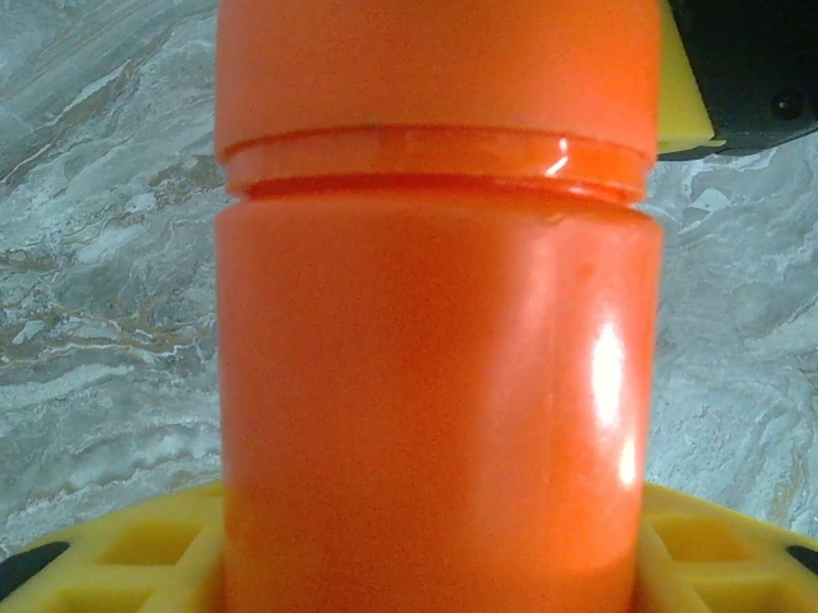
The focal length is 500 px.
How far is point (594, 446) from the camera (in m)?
0.054
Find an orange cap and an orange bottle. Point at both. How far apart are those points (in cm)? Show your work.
Orange cap: at (555, 67), depth: about 4.9 cm
Orange bottle: at (439, 262), depth: about 4.8 cm
Offset across the image: about 2.2 cm
Depth offset = 4.9 - 4.8 = 0.1 cm
Distance = sqrt(offset across the image^2 + depth offset^2) = sqrt(2.2^2 + 0.1^2) = 2.2 cm
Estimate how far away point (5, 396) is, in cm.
25.2
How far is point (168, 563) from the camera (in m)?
0.068
